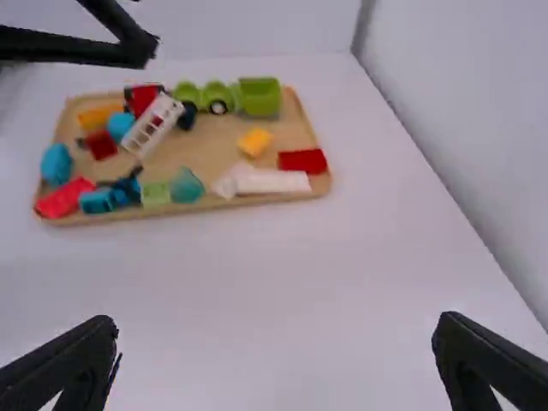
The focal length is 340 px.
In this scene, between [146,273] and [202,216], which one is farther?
[202,216]

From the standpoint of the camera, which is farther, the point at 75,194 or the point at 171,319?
the point at 75,194

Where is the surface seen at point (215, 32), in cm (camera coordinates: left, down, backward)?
(11.7, -34.6, -65.1)

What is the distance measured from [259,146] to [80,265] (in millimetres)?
270

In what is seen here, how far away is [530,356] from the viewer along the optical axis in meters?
0.07

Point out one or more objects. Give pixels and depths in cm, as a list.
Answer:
- toy truck (259, 98): 51.6 cm

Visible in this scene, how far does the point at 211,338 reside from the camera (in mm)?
329

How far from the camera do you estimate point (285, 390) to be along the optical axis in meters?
0.30

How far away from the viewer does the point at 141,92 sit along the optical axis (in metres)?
0.54

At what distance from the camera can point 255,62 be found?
681 mm

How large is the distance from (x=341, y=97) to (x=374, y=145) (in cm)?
13.8

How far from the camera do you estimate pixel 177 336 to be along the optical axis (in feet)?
1.07

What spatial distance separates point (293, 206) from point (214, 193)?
10.4 cm

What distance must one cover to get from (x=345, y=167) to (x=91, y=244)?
35.3cm

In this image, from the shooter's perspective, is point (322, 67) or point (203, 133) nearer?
point (203, 133)

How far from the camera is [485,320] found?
1.182ft

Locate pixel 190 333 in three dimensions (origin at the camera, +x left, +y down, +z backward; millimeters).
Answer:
(84, 123, -331)

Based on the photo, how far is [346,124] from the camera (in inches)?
22.33
